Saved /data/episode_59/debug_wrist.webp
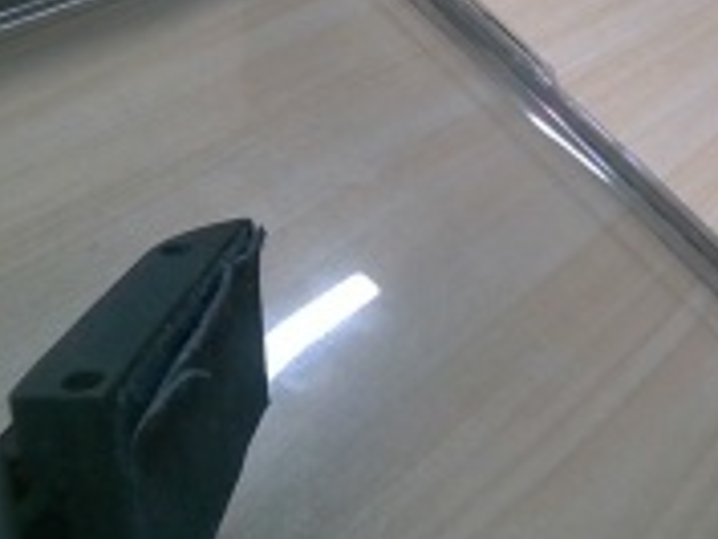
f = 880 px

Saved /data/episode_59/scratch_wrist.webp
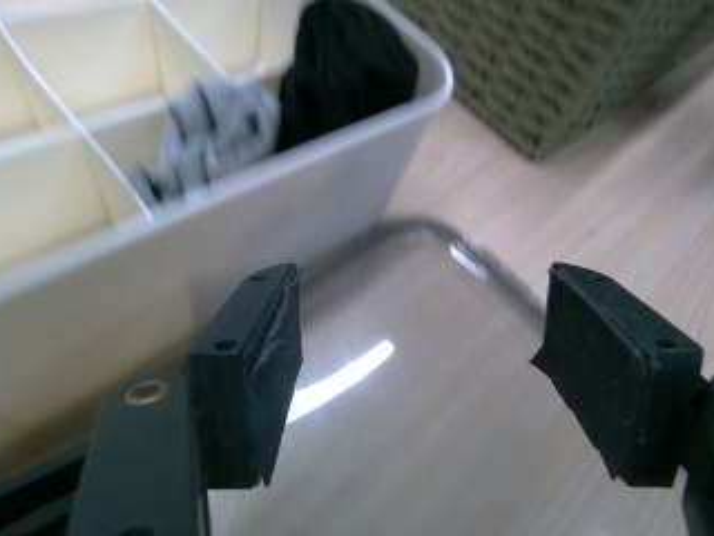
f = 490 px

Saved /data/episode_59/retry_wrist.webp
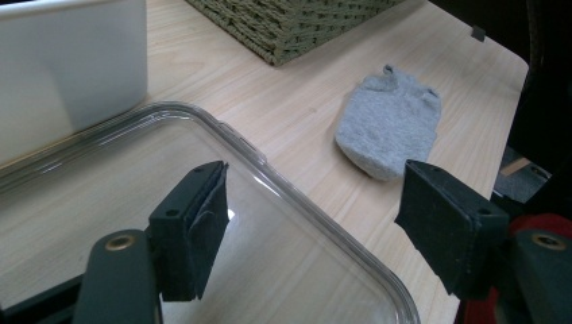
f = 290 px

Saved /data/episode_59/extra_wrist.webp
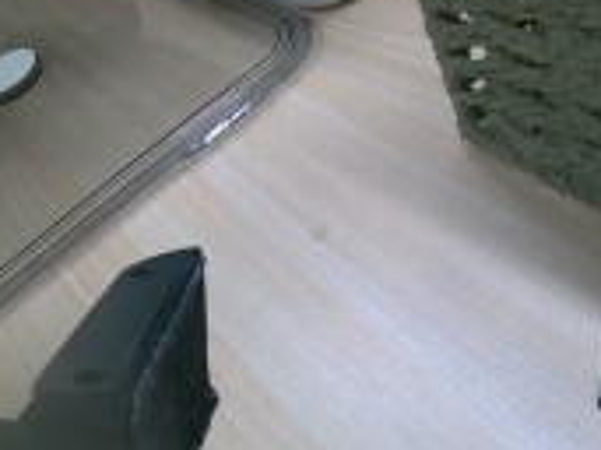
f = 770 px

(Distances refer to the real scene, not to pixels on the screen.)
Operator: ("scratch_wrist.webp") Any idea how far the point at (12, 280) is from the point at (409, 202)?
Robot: 6.9 inches.
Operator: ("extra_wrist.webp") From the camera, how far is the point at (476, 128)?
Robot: 8.6 inches.
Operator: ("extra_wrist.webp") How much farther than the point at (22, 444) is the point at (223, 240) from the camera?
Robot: 7.0 inches.
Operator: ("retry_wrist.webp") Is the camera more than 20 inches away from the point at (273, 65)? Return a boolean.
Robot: False
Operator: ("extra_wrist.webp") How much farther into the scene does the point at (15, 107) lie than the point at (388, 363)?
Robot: 7.0 inches.
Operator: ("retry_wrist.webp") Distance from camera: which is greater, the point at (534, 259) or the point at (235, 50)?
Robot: The point at (235, 50).
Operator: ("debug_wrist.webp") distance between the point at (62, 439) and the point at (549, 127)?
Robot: 5.8 inches.
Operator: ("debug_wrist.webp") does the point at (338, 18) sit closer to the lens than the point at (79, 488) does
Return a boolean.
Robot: False
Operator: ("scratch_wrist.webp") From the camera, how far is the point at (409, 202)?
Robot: 9.6 inches.
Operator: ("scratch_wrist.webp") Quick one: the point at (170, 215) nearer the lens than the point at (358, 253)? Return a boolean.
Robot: True
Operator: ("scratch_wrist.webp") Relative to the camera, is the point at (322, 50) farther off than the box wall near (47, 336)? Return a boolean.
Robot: True
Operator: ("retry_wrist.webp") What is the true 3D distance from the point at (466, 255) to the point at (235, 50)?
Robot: 9.1 inches.
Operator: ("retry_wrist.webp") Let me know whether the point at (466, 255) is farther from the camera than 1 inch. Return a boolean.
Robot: True
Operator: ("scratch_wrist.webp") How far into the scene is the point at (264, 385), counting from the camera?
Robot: 3.1 inches.
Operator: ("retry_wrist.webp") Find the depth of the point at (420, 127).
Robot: 9.5 inches.
